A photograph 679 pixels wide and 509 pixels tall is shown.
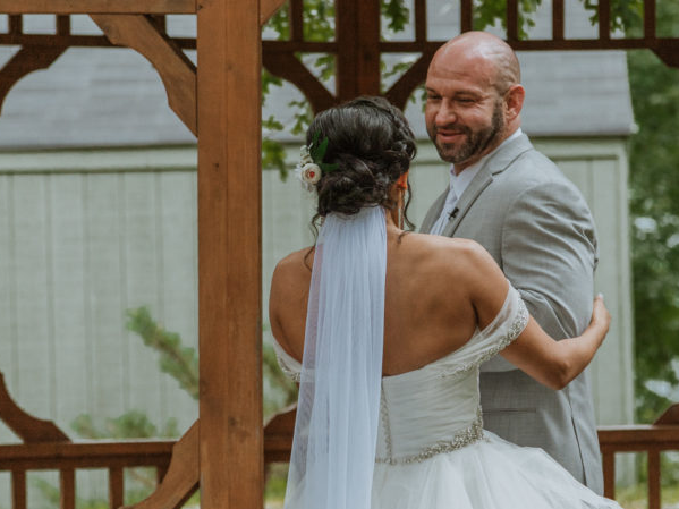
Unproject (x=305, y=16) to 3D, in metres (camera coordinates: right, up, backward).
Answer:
(-0.19, 1.34, -14.97)

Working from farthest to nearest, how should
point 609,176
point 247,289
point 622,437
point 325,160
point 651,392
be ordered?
point 651,392 > point 609,176 > point 622,437 > point 247,289 > point 325,160

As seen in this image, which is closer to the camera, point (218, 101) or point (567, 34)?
point (218, 101)

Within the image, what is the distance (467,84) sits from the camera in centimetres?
737

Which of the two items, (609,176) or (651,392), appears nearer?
(609,176)

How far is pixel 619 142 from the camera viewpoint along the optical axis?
21.8m

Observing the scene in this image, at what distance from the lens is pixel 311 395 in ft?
21.6

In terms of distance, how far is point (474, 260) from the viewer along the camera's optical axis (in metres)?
6.26

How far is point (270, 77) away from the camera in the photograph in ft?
53.6

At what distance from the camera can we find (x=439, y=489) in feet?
21.5

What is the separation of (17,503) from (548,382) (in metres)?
5.29

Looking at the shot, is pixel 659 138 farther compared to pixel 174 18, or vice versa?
pixel 659 138

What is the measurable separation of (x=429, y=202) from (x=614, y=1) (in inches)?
276

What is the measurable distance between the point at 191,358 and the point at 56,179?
2.49 m

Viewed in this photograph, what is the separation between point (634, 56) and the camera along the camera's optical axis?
30.8m

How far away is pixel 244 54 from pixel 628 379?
48.4ft

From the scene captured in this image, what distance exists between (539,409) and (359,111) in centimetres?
130

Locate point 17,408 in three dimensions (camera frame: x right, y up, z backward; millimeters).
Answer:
(-1368, -655, -11293)

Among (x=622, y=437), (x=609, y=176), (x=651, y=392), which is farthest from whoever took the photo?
(x=651, y=392)

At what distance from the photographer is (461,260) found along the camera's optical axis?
625 cm

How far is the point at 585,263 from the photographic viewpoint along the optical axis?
7219 millimetres

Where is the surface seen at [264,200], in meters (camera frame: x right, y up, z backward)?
(-0.66, 0.48, -23.55)

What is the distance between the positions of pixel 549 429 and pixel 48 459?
4.71m
